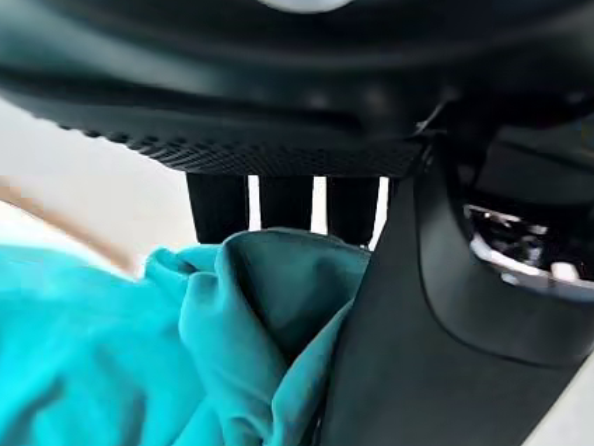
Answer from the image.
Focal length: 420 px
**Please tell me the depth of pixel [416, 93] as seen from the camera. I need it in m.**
Roughly 0.055 metres from the viewpoint.

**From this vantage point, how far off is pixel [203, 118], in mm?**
It's about 65 millimetres away.

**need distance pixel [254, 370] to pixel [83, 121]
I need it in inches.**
Roughly 2.2 inches.

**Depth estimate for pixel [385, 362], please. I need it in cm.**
Around 6.4 centimetres.

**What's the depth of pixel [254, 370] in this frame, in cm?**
8.9 centimetres, roughly.

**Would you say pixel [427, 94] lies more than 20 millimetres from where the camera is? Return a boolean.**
True

